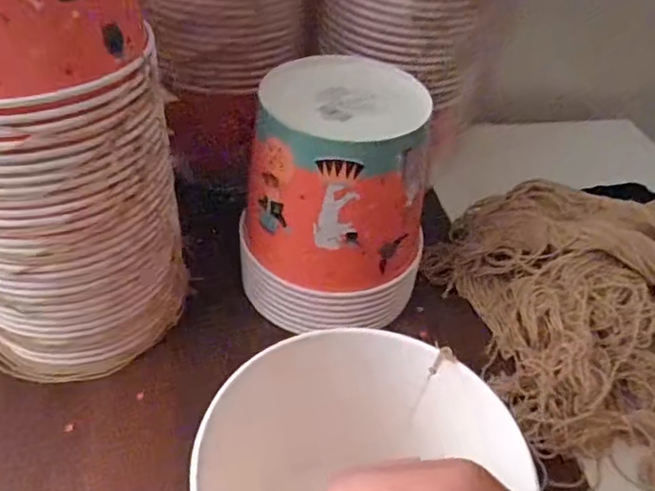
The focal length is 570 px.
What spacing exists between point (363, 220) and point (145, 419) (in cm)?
22.3

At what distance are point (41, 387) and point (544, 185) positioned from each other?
493 mm

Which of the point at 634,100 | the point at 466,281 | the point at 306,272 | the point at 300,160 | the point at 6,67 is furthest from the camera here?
the point at 634,100

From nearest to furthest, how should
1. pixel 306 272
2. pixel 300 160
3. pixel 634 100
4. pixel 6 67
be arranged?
1. pixel 6 67
2. pixel 300 160
3. pixel 306 272
4. pixel 634 100

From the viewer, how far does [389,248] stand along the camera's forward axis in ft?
1.468

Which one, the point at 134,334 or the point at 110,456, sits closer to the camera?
the point at 110,456

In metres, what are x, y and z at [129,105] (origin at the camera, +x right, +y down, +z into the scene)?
(-0.122, -0.086, 0.351)

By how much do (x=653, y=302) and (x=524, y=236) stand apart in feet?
0.386

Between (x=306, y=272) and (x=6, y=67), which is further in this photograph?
(x=306, y=272)

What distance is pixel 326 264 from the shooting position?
1.455 feet

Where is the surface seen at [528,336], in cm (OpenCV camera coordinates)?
(16.9, 7.6, 47.9)

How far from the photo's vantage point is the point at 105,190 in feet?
1.194

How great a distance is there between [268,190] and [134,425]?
0.203 meters

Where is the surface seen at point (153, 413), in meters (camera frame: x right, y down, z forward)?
(-0.133, 0.129, 0.435)

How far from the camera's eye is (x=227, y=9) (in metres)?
0.490

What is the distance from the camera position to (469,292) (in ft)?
1.778

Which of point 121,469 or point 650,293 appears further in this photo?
point 650,293

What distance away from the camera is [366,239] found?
1.423 ft

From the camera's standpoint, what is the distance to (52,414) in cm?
42.4

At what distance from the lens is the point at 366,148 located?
1.287ft

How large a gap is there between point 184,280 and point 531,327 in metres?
0.299

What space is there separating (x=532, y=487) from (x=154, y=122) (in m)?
0.313

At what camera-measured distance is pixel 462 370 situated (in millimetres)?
318
